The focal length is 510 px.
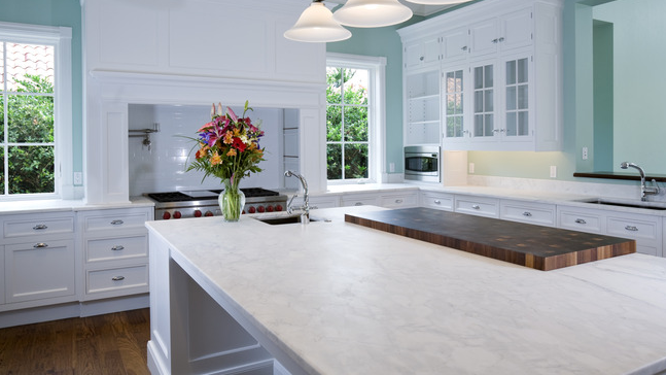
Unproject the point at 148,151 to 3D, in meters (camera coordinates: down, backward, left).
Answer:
(-0.32, -4.65, 1.68)

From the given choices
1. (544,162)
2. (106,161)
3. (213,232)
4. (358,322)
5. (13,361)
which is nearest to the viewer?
(358,322)

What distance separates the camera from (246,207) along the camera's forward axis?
4.38 metres

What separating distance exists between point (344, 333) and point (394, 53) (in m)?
5.12

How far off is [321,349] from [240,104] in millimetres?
3723

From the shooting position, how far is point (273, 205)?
4.50 m

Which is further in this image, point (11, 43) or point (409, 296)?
point (11, 43)

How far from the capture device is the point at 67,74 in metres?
4.24

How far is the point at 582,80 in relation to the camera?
14.4ft

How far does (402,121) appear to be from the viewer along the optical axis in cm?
597

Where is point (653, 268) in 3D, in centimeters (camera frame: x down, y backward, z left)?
(27, -168, -107)

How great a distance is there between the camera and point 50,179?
437 centimetres

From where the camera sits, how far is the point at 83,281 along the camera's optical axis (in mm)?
3878

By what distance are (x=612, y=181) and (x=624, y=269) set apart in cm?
284

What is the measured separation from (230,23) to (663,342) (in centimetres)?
412

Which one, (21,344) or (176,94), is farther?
(176,94)

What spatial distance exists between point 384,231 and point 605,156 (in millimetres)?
3862

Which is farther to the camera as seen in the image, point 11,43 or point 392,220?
point 11,43

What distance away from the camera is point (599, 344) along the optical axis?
1045 mm

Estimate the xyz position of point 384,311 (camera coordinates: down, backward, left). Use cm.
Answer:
(31, -129, -13)

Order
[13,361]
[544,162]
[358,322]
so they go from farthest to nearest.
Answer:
[544,162] > [13,361] > [358,322]

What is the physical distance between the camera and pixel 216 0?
4353 mm

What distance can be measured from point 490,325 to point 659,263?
3.16ft
